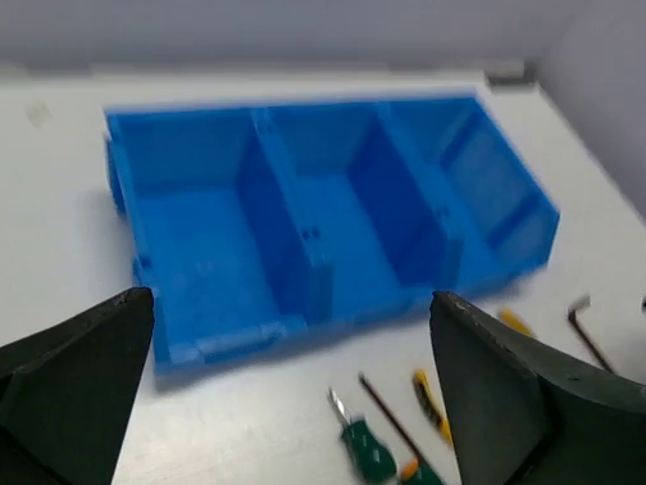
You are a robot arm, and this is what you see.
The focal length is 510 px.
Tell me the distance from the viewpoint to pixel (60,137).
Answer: 58.3 cm
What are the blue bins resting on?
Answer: A white tabletop
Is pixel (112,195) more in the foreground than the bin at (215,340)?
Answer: no
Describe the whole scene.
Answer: Three empty blue bins sit side by side on a white table in front of a plain greyish wall. A few hand tools, including green-handled screwdrivers and a thin L-shaped key, lie on the table near them. Two dark gripper fingers reach in from the bottom corners.
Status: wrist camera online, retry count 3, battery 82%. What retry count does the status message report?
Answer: The status message reports a retry count of 3.
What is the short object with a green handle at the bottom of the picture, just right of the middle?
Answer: A screwdriver
